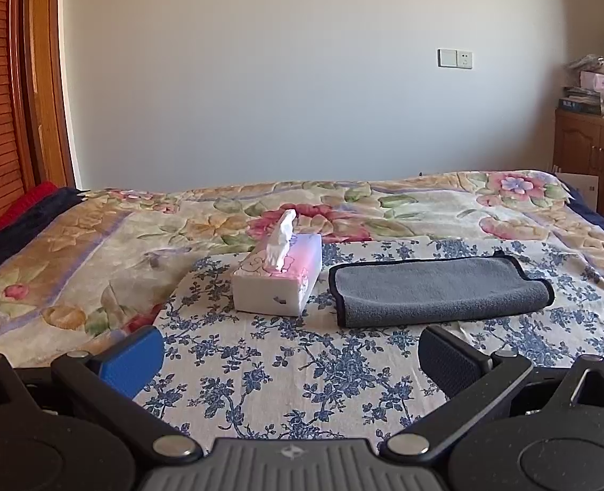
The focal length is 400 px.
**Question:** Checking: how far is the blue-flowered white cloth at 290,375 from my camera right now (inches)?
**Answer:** 15.3 inches

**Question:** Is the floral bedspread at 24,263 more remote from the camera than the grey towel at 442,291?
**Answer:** Yes

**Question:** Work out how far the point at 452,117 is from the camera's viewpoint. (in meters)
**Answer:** 1.708 meters

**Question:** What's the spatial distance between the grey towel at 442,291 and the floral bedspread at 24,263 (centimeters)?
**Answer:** 71.4 centimeters

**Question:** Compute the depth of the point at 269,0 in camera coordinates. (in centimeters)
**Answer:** 152.3 centimeters

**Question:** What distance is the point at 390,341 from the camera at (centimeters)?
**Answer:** 43.0 centimeters

